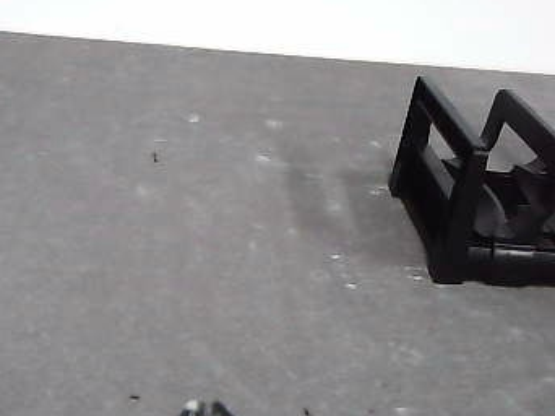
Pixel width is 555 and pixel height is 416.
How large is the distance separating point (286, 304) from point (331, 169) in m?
0.179

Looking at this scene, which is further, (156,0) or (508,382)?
(156,0)

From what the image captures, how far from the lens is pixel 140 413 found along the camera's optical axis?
11.49 inches

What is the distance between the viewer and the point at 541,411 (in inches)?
13.13

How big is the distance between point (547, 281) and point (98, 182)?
27.5cm

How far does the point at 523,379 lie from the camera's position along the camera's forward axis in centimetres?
35.2

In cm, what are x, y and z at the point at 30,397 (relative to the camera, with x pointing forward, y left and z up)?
(29.0, 10.2, -7.8)

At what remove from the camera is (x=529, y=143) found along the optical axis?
440mm

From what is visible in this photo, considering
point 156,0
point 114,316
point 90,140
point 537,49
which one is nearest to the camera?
point 114,316

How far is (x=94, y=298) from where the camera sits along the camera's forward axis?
0.358m

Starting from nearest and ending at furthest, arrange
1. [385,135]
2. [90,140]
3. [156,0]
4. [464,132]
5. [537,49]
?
[464,132] < [90,140] < [385,135] < [156,0] < [537,49]

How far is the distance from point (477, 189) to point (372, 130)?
0.223 m

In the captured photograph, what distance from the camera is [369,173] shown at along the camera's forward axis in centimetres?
53.9

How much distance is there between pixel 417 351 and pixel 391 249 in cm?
9.6

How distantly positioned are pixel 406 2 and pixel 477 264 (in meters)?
0.410

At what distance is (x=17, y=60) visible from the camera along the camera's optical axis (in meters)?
0.655

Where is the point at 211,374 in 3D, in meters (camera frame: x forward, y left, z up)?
(0.321, 0.029, -0.074)

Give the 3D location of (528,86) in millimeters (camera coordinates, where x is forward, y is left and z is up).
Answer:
(762, -241, 115)

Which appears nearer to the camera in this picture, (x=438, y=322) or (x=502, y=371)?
(x=502, y=371)

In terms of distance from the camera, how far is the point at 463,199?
0.400 m

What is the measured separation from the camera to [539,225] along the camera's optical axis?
0.421 meters

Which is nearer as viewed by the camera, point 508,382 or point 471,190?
point 508,382

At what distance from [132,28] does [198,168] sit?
0.290 metres
